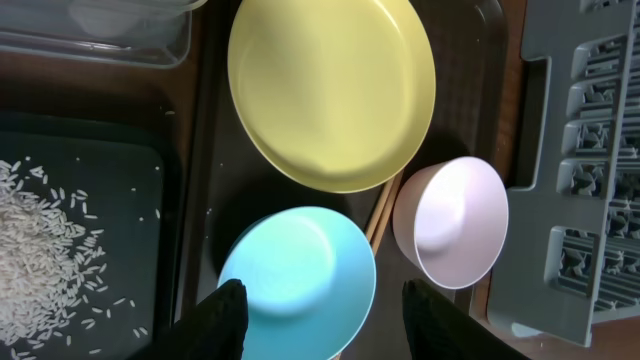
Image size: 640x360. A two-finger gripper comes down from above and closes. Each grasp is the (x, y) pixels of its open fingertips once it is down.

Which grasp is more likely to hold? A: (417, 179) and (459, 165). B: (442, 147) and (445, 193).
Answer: B

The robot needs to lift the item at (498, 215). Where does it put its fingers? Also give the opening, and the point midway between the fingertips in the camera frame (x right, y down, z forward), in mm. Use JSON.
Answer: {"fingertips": [[447, 210], [479, 153]], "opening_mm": 71, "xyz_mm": [142, 1, 326]}

